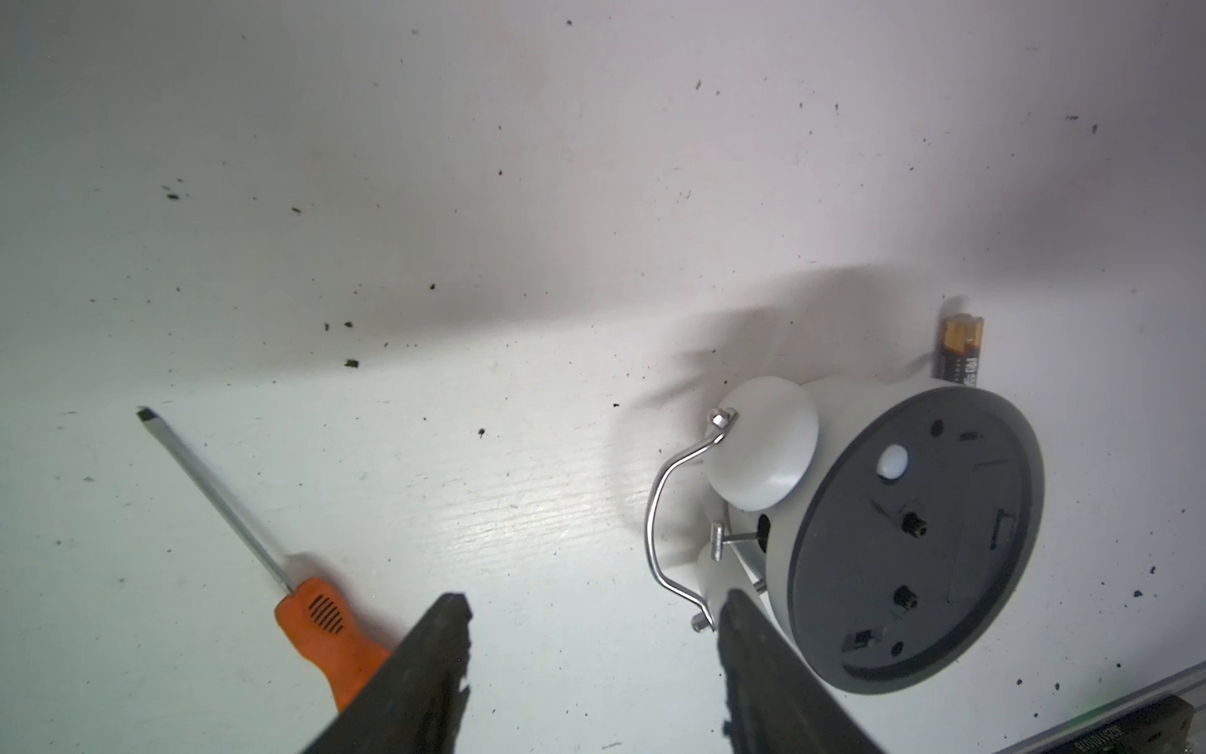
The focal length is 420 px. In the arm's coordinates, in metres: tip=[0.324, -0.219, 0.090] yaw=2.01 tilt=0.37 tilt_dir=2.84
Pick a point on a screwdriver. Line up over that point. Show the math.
Screwdriver: at (313, 621)
Spot straight below the gripper: (547, 463)
Error right in the image ≈ -0.085 m
Error up in the image ≈ -0.042 m
Image right, in the arm's axes = (cos(yaw), sin(yaw)) = (cos(2.01), sin(2.01)) = (-0.425, 0.905)
Image up, in the arm's axes = (-sin(yaw), cos(yaw)) = (-0.905, -0.425)
Move = error right × image right + error up × image up = -0.085 × (-0.425, 0.905) + (-0.042) × (-0.905, -0.425) = (0.074, -0.059) m
New position = tip + move = (0.324, -0.219) + (0.074, -0.059) = (0.398, -0.278) m
Distance to move = √(0.074² + (-0.059)²) = 0.095 m
Lined up already (within 0.02 m)? 0.095 ≥ 0.02, so no
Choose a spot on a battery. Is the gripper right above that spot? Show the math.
Battery: at (961, 350)
Spot straight below the gripper: (547, 463)
Error right in the image ≈ 0.195 m
Error up in the image ≈ 0.037 m
Image right, in the arm's axes = (cos(yaw), sin(yaw)) = (cos(2.01), sin(2.01)) = (-0.425, 0.905)
Image up, in the arm's axes = (-sin(yaw), cos(yaw)) = (-0.905, -0.425)
Move = error right × image right + error up × image up = 0.195 × (-0.425, 0.905) + 0.037 × (-0.905, -0.425) = (-0.116, 0.161) m
New position = tip + move = (0.324, -0.219) + (-0.116, 0.161) = (0.208, -0.058) m
Distance to move = √((-0.116)² + 0.161²) = 0.198 m
Lined up (within 0.02 m)? 0.198 ≥ 0.02, so no
